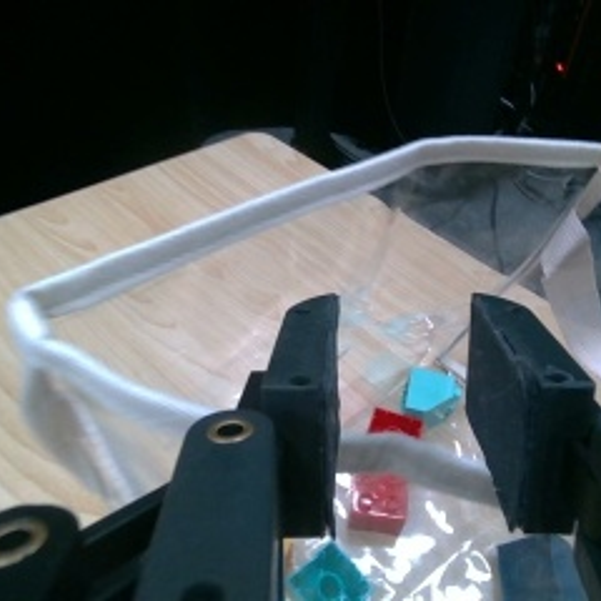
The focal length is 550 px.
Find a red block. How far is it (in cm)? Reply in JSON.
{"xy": [381, 489], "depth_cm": 30.0}
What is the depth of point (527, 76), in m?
1.814
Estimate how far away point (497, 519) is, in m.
0.313
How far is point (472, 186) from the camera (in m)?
0.218
